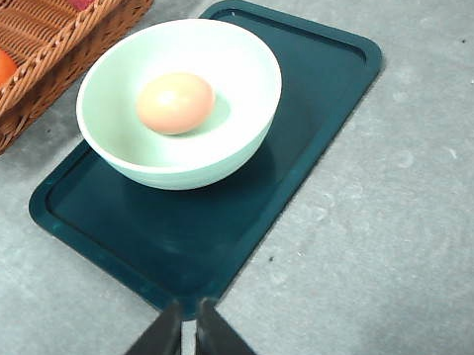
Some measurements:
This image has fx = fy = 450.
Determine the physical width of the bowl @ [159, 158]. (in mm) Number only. 133
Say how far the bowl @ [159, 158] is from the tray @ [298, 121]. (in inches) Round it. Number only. 4
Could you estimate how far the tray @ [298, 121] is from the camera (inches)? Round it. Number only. 13
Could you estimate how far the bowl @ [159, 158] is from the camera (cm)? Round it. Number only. 32
